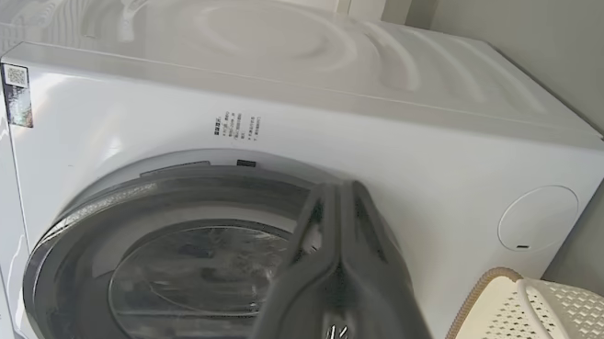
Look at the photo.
viewer distance to pixel (472, 130) (centimeters) ... 47.7
depth at pixel (258, 27) (centimeters) ... 55.2
camera range to pixel (490, 62) (centimeters) ... 63.8
distance from camera to pixel (49, 291) (centimeters) ... 52.5
